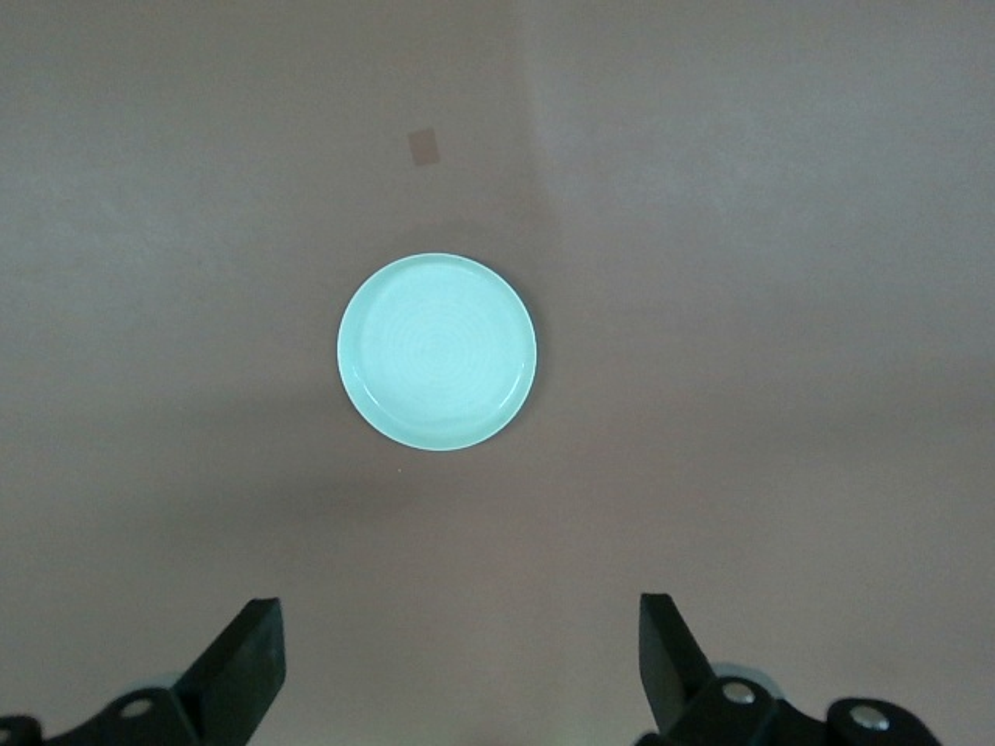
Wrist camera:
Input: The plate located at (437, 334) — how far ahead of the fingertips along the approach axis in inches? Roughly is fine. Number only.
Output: 16
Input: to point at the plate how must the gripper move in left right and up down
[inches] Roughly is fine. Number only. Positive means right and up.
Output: (-2, 3)
